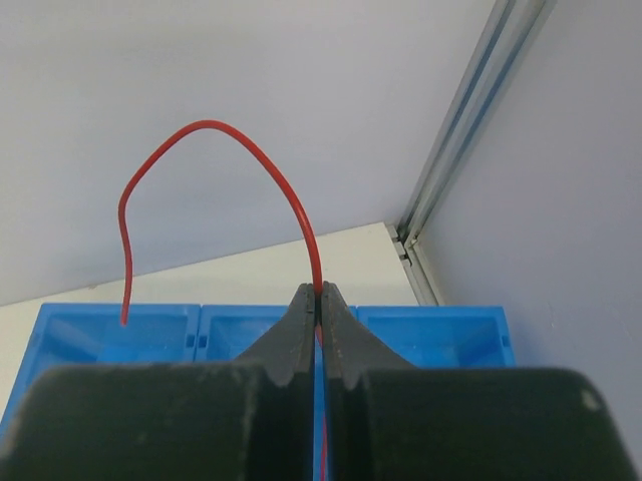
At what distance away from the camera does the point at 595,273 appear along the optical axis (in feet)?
1.010

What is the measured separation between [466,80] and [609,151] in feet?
0.479

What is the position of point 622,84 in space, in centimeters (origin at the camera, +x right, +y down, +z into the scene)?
(19.9, -10.7, 25.7)

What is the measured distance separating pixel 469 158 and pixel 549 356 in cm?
21.8

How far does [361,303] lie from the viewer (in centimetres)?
51.1

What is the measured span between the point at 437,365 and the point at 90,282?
444 mm

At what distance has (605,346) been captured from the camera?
31.3 cm

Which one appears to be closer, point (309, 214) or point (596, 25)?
point (596, 25)

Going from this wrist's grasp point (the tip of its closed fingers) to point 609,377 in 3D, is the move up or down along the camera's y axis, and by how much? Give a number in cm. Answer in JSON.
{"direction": "down", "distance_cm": 9.0}

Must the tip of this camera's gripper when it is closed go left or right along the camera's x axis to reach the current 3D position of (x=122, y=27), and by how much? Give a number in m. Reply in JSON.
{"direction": "left", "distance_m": 0.126}

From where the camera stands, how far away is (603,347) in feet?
1.036

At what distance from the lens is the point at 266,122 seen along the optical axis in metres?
0.351

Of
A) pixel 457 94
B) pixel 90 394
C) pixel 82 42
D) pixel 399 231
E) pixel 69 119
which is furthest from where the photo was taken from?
pixel 399 231

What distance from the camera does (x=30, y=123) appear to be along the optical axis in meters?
0.286

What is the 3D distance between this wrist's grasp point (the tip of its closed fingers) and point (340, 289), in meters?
0.371

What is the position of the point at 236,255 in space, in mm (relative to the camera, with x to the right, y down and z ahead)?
(-117, 12, 533)

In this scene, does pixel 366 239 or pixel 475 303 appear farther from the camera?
pixel 366 239

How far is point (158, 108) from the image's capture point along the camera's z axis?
12.05 inches

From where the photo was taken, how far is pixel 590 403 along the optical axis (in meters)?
0.032

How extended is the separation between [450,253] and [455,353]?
0.129 meters

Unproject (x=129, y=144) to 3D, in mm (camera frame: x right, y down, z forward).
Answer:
(-163, -85, 328)

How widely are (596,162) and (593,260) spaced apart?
0.252 feet

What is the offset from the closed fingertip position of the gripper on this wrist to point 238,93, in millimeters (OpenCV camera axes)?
(-67, -141, 167)

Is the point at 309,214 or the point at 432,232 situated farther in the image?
the point at 432,232

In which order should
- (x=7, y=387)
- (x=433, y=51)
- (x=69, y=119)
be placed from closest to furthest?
1. (x=69, y=119)
2. (x=433, y=51)
3. (x=7, y=387)

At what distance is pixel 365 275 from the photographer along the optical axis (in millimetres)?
530

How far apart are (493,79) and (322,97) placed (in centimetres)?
15.7
